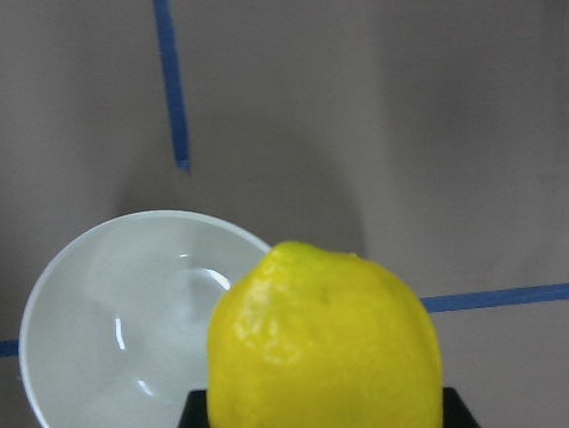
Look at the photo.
The image puts pixel (551,365) at a depth of 13.6 inches.
Between pixel (247,339) and pixel (193,75), the one more in the foreground is pixel (247,339).
Seen from the camera, pixel (411,277) lies at a depth of 13.4 inches.
Relative to the camera, pixel (306,77) sits at a depth of 12.7 inches.
Pixel (395,103) lies at roughly 12.7 inches from the camera.
The z-distance from the camera to pixel (412,287) is 13.4 inches.
